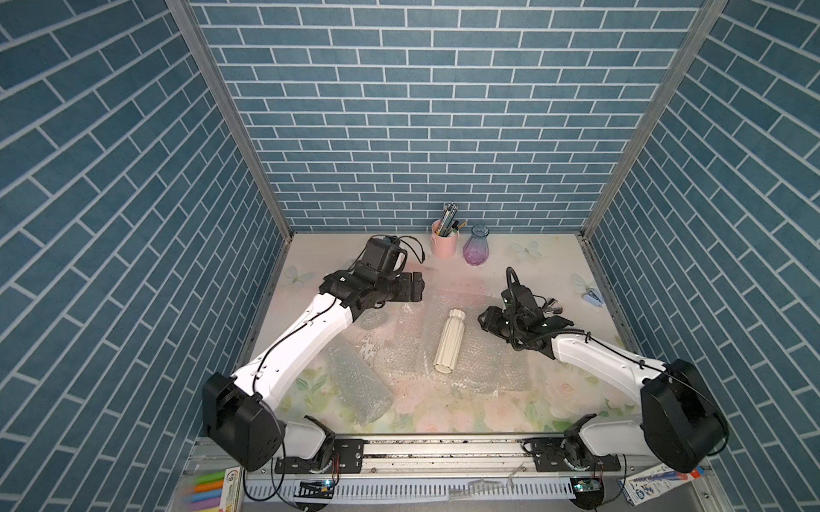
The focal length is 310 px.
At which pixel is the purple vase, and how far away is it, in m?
(475, 248), 1.072 m
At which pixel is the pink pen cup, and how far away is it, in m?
(444, 247), 1.097 m
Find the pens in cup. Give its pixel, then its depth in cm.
(449, 226), 110.1 cm
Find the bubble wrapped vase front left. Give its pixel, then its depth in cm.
(366, 397), 76.5 cm
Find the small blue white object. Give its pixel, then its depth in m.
(593, 297), 1.031 m
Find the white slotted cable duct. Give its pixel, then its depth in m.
(283, 490), 0.712 m
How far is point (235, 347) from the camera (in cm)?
93.5
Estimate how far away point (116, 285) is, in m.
0.57
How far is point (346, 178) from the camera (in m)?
1.08
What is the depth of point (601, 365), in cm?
52.2
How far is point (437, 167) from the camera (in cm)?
104.5
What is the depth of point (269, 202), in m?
1.13
